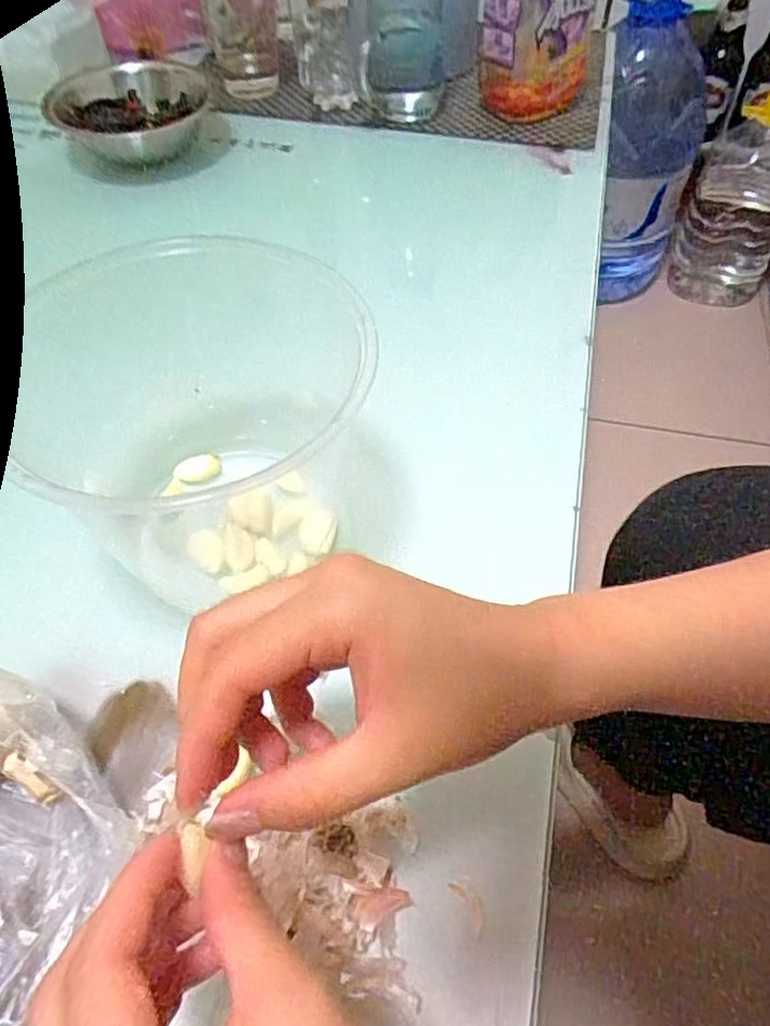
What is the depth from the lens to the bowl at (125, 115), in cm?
65.5
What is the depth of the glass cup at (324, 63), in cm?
66.9
